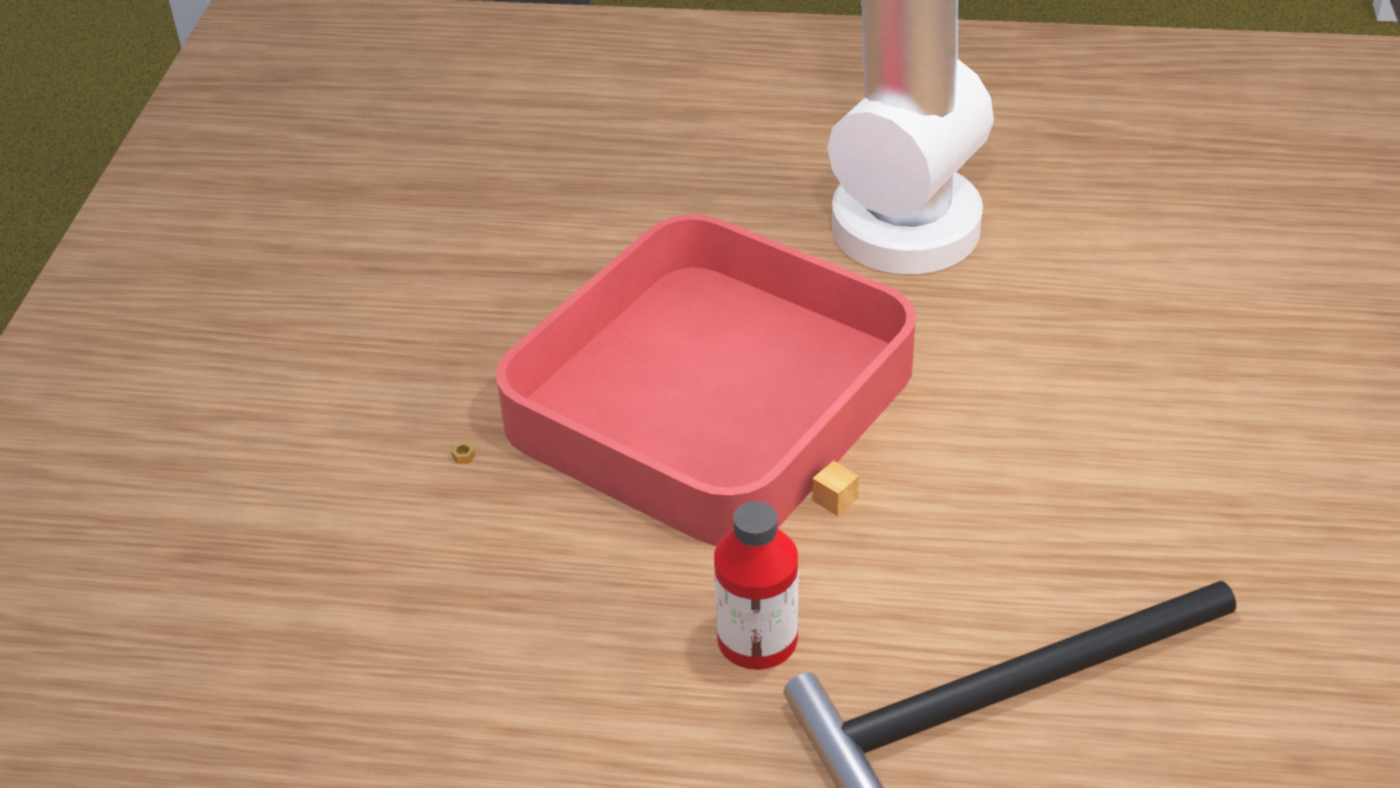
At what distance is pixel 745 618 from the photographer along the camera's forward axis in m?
1.255

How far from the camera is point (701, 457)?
1.448 m

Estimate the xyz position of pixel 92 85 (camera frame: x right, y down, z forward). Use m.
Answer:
(-1.152, -0.585, 3.427)

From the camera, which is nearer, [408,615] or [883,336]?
[408,615]

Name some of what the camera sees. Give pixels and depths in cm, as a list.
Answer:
- nut [463, 449]: 146.3 cm
- bin [707, 374]: 152.1 cm

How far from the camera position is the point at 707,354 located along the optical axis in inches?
60.64

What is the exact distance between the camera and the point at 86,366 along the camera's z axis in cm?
156.0

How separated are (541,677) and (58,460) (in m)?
0.473

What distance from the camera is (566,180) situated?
1738 millimetres

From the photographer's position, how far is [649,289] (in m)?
1.607

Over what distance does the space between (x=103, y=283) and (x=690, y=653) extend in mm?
696

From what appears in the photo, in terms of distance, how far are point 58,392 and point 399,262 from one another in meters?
0.318

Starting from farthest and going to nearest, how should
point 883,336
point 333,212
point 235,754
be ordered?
1. point 333,212
2. point 883,336
3. point 235,754

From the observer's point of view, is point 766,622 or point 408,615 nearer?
point 766,622

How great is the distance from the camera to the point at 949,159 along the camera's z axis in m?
1.549

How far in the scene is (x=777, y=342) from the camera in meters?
1.549

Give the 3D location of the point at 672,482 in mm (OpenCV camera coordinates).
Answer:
(-21, 67, 1361)

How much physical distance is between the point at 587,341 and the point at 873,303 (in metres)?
0.247
